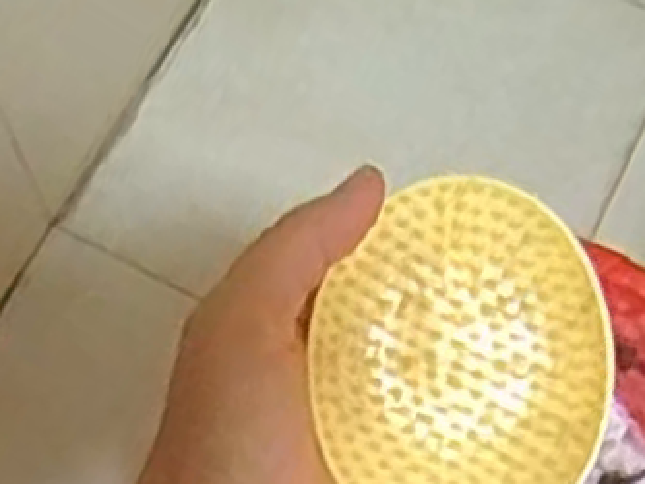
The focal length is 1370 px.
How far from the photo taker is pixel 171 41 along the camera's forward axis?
0.856m

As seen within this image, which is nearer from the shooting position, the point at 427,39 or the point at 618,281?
the point at 618,281

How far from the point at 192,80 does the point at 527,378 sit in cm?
53.0

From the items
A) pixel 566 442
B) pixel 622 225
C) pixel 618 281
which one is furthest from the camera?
pixel 622 225

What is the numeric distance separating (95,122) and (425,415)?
1.619 feet

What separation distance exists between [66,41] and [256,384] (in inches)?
16.76

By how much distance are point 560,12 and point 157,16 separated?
0.265 metres

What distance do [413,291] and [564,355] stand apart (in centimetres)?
4.2

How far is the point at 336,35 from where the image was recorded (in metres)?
0.864

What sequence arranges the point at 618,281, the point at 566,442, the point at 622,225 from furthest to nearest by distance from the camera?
the point at 622,225, the point at 618,281, the point at 566,442

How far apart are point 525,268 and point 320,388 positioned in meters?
0.062

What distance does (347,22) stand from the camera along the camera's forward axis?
868mm

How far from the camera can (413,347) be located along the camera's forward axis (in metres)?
0.354

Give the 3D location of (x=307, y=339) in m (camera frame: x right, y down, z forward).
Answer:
(-0.004, 0.025, 0.347)

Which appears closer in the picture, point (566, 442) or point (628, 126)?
point (566, 442)

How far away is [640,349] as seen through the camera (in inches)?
23.66

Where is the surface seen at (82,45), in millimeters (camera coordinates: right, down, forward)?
(-127, -104, 723)

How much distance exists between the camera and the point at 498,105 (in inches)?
34.22

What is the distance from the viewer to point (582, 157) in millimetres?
858

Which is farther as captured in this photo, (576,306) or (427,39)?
(427,39)

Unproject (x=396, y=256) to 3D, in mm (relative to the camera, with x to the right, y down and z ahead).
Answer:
(19, 4, 353)

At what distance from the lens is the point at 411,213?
0.352 m

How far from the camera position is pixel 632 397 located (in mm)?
633
